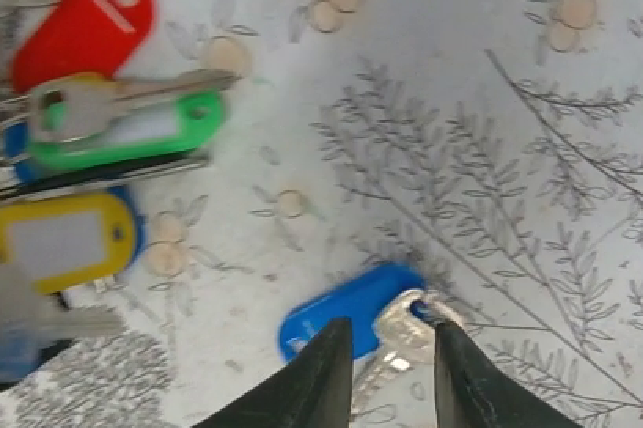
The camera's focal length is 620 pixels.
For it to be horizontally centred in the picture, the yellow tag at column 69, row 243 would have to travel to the right.
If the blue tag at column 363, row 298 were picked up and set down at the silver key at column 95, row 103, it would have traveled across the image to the left.
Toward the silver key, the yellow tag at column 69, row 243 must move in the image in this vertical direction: up.
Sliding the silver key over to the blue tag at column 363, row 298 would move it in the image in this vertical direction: down.
